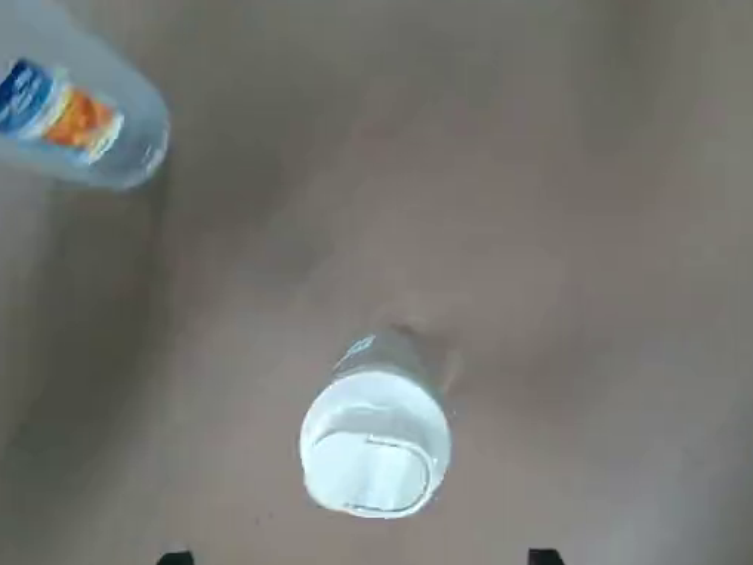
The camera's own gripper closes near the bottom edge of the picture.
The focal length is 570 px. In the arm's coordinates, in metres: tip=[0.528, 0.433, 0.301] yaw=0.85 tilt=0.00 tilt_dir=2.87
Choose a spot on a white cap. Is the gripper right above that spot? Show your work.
White cap: pixel (375, 432)
Going straight down, the gripper lands at: (374, 501)
Gap right in the image ≈ 0.000 m
Gap up in the image ≈ 0.023 m
Image right, in the arm's axes = (cos(yaw), sin(yaw)) = (cos(0.85), sin(0.85)) = (0.660, 0.751)
Image up, in the arm's axes = (-sin(yaw), cos(yaw)) = (-0.751, 0.660)
Move = gap right × image right + gap up × image up = 0.000 × (0.660, 0.751) + 0.023 × (-0.751, 0.660) = (-0.017, 0.015) m
Goal = tip + move = (0.528, 0.433) + (-0.017, 0.015) = (0.511, 0.448) m
Length of the move = √((-0.017)² + 0.015²) = 0.023 m
Lined up (within 0.02 m)? 0.023 ≥ 0.02, so no
